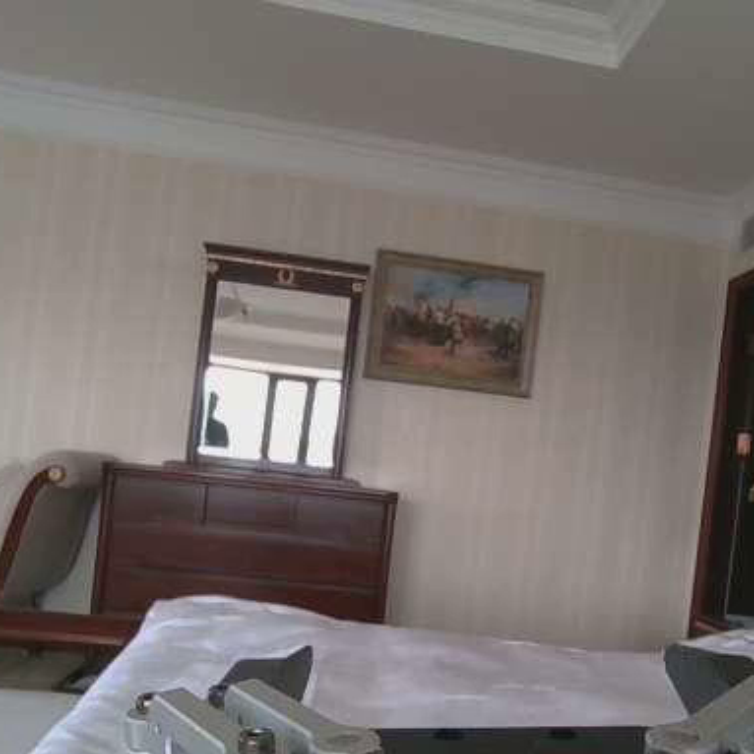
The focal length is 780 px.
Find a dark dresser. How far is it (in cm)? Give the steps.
Pixel: (184, 530)
Endpoints: (98, 538), (390, 546)
Apparent span = sqrt((390 - 98)^2 + (546 - 538)^2) = 292 px
Physical span: about 113.7 cm
Distance = focal length * physical span / apparent span = 780 * 113.7 / 292 = 303.7 cm
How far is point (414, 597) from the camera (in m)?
3.687
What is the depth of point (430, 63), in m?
2.883
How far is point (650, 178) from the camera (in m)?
3.710
